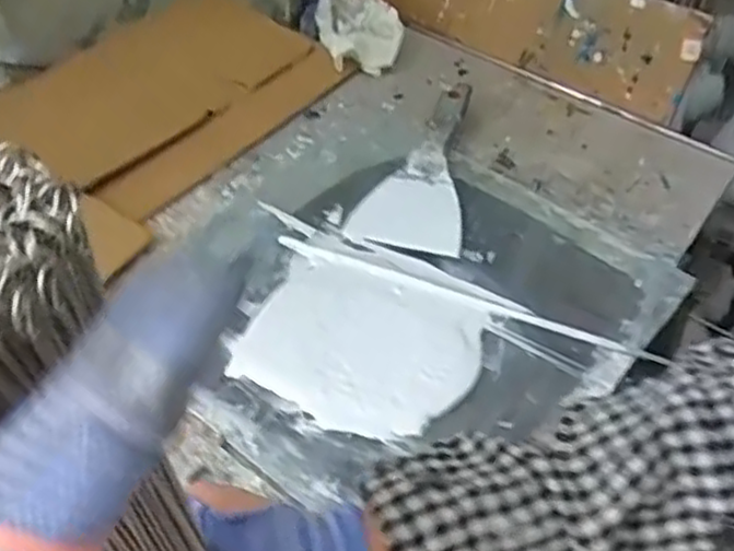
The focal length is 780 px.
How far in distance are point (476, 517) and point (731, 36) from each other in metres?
0.944

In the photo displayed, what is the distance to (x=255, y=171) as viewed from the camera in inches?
27.60

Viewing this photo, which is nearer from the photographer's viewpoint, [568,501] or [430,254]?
[568,501]

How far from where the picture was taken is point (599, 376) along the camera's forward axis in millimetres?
569

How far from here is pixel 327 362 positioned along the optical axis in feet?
1.851

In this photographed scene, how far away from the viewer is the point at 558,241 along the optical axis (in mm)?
660

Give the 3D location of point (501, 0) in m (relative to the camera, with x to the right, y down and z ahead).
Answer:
(0.136, -0.279, 0.791)

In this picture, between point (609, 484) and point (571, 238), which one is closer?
point (609, 484)

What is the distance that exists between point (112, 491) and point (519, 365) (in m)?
0.461

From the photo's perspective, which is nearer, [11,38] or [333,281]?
[333,281]

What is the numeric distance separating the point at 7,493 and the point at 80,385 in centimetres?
2.2

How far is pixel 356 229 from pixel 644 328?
0.238m

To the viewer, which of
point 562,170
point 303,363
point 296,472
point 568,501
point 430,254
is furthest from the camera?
point 562,170

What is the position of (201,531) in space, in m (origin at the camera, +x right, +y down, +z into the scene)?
(-0.070, 0.108, 0.328)

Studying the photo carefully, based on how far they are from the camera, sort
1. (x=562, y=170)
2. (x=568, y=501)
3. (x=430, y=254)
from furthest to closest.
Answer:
(x=562, y=170), (x=430, y=254), (x=568, y=501)

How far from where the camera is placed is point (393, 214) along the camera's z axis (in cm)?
65.4

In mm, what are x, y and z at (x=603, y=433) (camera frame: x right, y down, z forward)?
(113, 76, 379)

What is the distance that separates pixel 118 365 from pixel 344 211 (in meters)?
0.526

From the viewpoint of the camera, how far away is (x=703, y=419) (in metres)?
0.360

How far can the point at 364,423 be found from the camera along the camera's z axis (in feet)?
1.749

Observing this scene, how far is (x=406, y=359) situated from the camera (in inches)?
22.26

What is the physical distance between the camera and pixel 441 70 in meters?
0.815

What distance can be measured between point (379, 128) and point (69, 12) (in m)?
0.367
